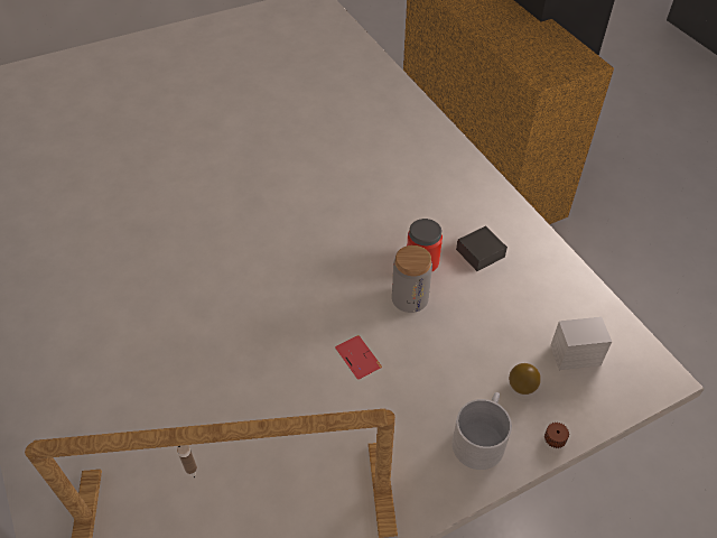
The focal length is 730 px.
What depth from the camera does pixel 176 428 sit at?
0.995m

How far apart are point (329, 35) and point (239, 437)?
141.7cm

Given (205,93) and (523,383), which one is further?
(205,93)

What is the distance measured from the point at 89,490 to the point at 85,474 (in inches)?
1.16

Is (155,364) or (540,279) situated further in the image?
(540,279)

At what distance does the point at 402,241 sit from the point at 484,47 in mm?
980

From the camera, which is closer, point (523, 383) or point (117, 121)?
point (523, 383)

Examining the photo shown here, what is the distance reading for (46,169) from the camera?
1710 millimetres

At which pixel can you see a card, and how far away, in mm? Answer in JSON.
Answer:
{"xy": [359, 356], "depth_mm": 1368}

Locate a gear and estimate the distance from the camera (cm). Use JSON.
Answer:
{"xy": [557, 435], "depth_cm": 123.5}

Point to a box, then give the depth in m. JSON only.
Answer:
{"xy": [481, 248], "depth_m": 1.503}

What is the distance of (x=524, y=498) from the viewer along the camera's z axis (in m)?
1.956

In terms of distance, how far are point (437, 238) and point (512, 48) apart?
1052 millimetres

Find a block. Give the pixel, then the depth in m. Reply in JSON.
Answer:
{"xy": [580, 343], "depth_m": 1.292}

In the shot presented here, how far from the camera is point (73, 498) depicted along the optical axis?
1.092 m

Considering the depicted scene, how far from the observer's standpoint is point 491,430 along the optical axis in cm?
126.3

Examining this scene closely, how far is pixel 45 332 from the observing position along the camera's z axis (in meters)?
1.409

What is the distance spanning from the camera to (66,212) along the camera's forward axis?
1.619 m

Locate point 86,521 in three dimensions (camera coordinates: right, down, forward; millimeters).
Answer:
(-426, 397, 1153)

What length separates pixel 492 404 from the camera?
1219 millimetres

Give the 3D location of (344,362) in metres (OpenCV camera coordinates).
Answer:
(-0.026, 0.175, 1.361)
